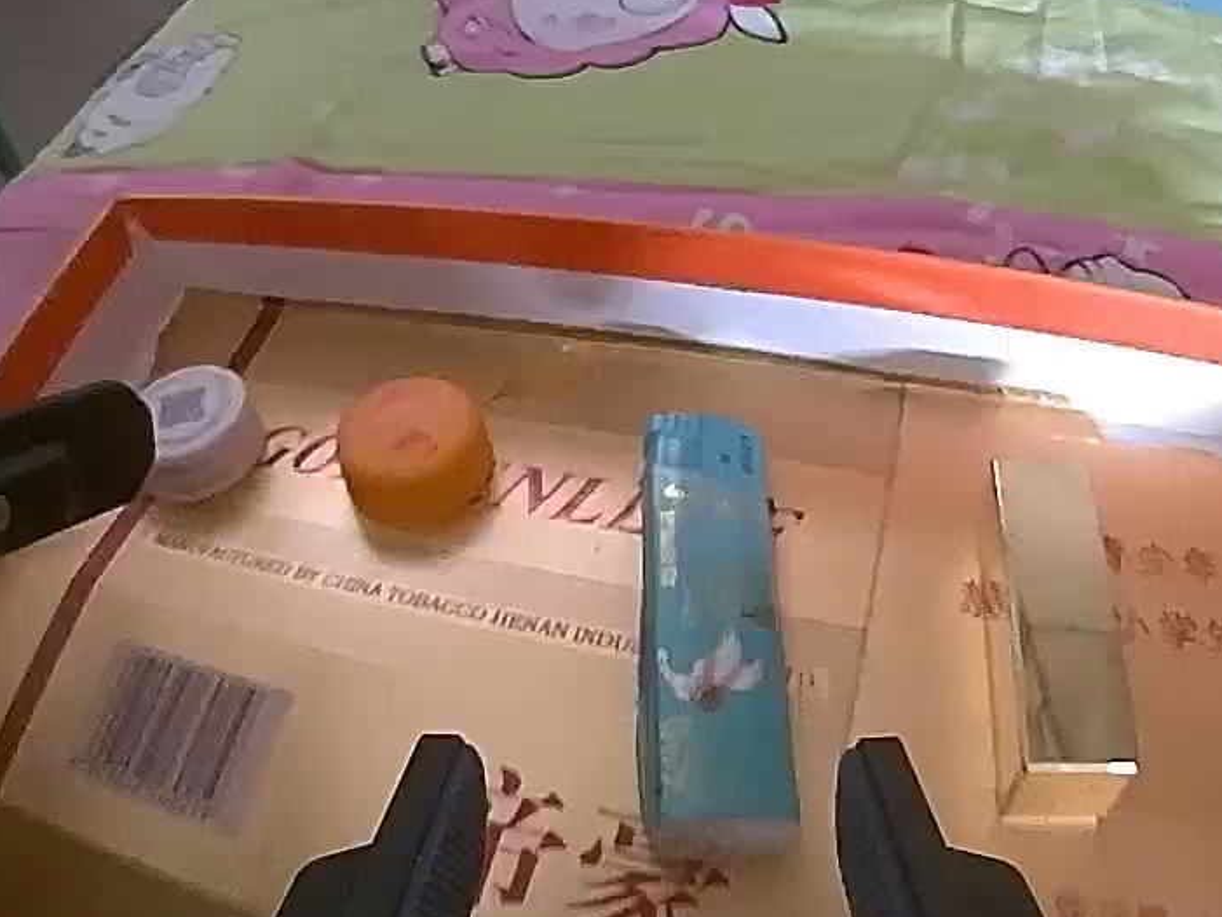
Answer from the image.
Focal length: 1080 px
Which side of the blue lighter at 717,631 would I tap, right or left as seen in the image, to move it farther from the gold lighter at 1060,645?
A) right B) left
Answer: A
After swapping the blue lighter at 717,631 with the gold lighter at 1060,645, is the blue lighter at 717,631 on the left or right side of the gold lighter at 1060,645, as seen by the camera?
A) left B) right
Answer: B
